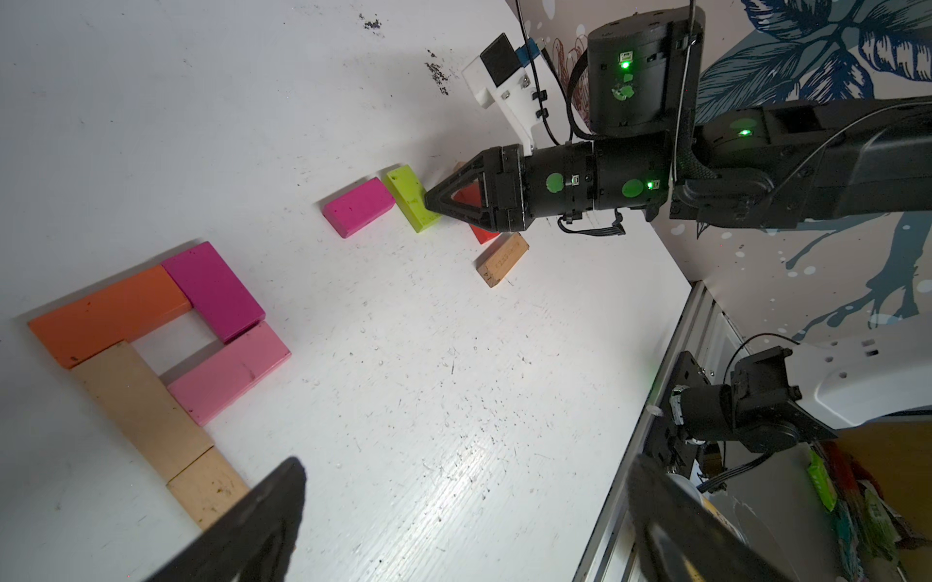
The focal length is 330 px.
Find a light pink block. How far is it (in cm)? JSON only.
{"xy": [205, 391], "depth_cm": 19.5}
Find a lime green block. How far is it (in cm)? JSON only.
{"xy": [403, 183], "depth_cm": 32.2}
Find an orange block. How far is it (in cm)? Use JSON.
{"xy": [118, 314], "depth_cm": 18.6}
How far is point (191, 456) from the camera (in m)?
0.183
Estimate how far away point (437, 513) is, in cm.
25.3
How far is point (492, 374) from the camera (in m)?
0.321
